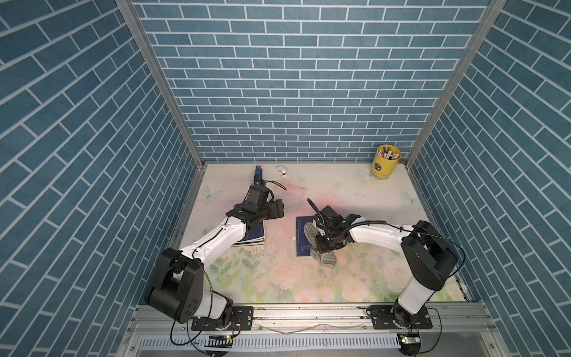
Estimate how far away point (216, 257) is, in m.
0.516
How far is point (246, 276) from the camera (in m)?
0.845
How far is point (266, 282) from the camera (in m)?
0.833
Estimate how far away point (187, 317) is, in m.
0.437
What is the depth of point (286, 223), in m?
0.994
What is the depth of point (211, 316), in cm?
60.2
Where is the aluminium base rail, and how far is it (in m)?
(302, 331), 0.733 m
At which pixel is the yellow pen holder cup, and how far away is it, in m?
(384, 164), 1.087 m
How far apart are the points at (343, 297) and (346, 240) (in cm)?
27.0
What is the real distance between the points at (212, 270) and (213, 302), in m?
0.295
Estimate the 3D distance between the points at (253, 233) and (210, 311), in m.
0.497
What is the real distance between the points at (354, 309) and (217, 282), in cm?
51.5
